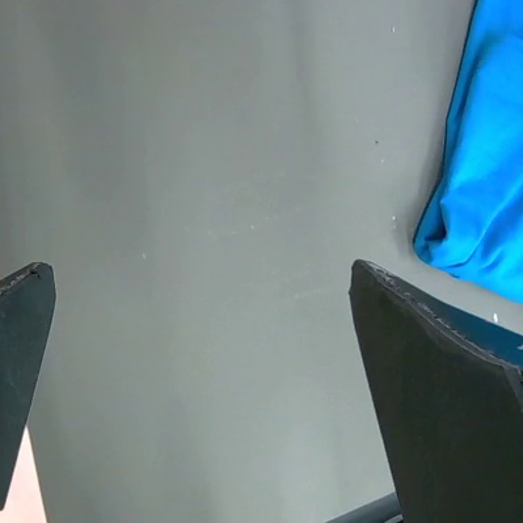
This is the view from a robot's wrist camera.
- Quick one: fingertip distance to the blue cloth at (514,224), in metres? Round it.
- About 0.35 m.
